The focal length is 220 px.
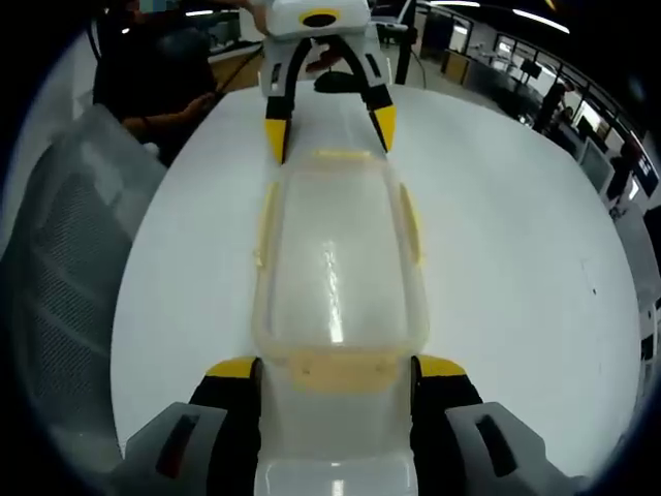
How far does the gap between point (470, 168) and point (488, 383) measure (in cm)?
23.5

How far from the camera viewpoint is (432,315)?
13.5cm

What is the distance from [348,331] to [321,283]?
0.04m

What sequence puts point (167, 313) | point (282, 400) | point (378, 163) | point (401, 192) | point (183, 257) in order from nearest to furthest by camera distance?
point (282, 400), point (167, 313), point (183, 257), point (401, 192), point (378, 163)

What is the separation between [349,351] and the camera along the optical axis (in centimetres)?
12.3

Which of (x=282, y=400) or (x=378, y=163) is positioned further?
(x=378, y=163)

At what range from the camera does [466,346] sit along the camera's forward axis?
12.4 cm

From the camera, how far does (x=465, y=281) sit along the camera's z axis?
0.15 metres

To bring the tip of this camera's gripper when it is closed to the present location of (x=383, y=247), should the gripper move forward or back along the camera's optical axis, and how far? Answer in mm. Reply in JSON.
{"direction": "forward", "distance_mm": 31}

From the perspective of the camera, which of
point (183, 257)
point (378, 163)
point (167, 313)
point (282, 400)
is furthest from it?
point (378, 163)

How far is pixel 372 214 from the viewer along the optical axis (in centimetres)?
17.3

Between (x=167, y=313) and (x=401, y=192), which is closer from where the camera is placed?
(x=167, y=313)

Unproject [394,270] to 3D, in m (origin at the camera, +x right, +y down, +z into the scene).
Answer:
(0.043, 0.011, 0.150)

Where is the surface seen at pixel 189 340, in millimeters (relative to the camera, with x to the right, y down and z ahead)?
(-103, 61, 122)

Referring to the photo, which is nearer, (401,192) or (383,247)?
(383,247)

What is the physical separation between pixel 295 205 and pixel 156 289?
0.470 feet

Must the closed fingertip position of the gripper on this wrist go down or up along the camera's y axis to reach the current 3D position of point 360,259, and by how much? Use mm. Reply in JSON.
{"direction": "up", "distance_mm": 51}

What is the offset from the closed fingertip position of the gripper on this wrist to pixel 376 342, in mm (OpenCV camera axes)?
(15, -1, -2)

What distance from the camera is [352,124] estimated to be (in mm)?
248

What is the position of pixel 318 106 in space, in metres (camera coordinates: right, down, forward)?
(-0.023, -0.223, 0.276)

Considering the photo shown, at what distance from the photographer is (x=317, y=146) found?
22.1cm

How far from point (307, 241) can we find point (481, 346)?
0.15m

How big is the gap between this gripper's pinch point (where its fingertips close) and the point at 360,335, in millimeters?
8

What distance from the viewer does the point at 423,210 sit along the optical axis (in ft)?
0.59

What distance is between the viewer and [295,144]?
0.731 ft

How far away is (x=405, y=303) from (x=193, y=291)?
15.4cm

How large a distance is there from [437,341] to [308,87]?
446 millimetres
